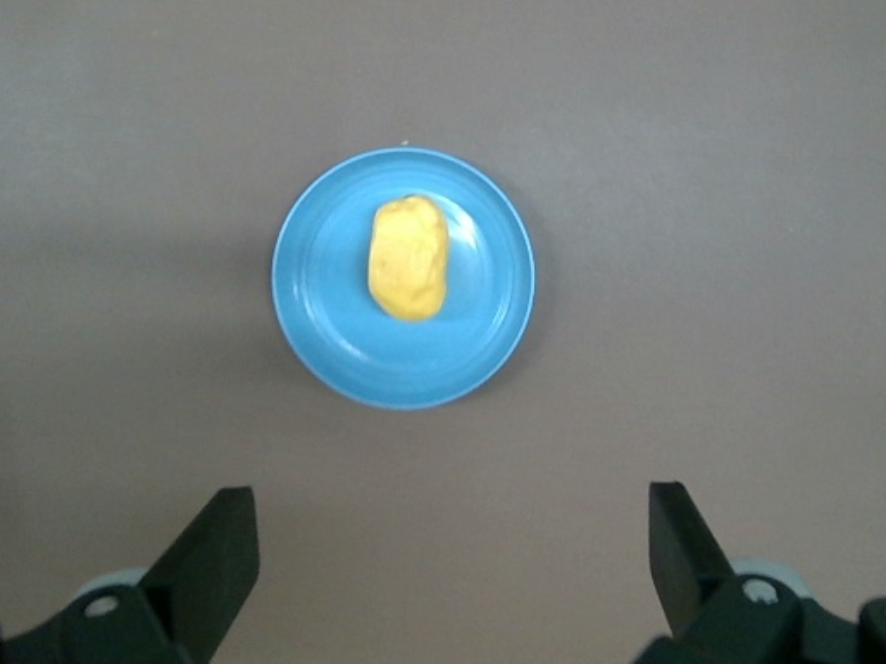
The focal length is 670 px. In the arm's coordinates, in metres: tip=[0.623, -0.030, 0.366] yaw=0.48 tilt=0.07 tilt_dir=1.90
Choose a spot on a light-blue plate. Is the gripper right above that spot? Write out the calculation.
Light-blue plate: pixel (383, 361)
Where the gripper would land: (474, 308)
Error right in the picture ~ -0.070 m
Error up in the picture ~ -0.040 m
Picture right, in the arm's axes = (cos(yaw), sin(yaw)) = (cos(0.48), sin(0.48)) = (0.887, 0.462)
Picture up, in the arm's axes = (-sin(yaw), cos(yaw)) = (-0.462, 0.887)
Move = error right * picture right + error up * picture up = -0.070 * (0.887, 0.462) + (-0.040) * (-0.462, 0.887) = (-0.044, -0.068) m
Target = tip + move = (0.623, -0.030) + (-0.044, -0.068) = (0.579, -0.098) m
Distance to move = sqrt((-0.044)**2 + (-0.068)**2) = 0.081 m
Lined up (within 0.02 m)? 0.081 >= 0.02, so no
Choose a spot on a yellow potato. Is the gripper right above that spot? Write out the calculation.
Yellow potato: pixel (407, 271)
Where the gripper would land: (474, 308)
Error right in the picture ~ -0.045 m
Error up in the picture ~ 0.033 m
Picture right, in the arm's axes = (cos(yaw), sin(yaw)) = (cos(0.48), sin(0.48)) = (0.887, 0.462)
Picture up, in the arm's axes = (-sin(yaw), cos(yaw)) = (-0.462, 0.887)
Move = error right * picture right + error up * picture up = -0.045 * (0.887, 0.462) + 0.033 * (-0.462, 0.887) = (-0.055, 0.008) m
Target = tip + move = (0.623, -0.030) + (-0.055, 0.008) = (0.568, -0.022) m
Distance to move = sqrt((-0.055)**2 + 0.008**2) = 0.056 m
Lined up (within 0.02 m)? 0.056 >= 0.02, so no
